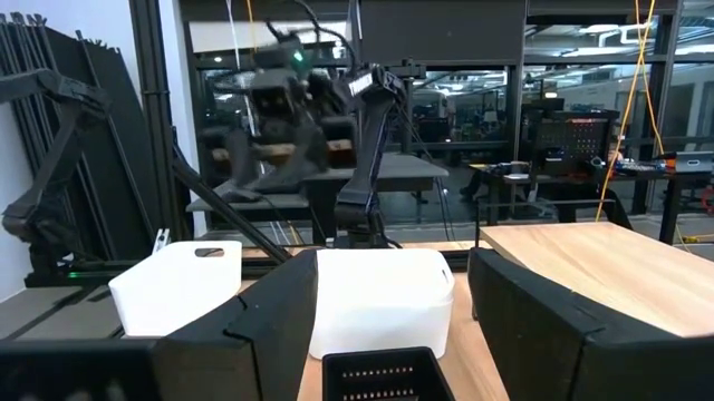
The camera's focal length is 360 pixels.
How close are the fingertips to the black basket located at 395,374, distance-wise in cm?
31.2
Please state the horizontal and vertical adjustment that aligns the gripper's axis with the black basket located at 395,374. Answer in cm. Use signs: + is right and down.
[2.3, 24.6]
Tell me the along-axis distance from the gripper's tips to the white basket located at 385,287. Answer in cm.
35.8
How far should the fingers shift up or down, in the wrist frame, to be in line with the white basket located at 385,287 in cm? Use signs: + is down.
25.2
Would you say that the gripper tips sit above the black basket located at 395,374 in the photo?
yes
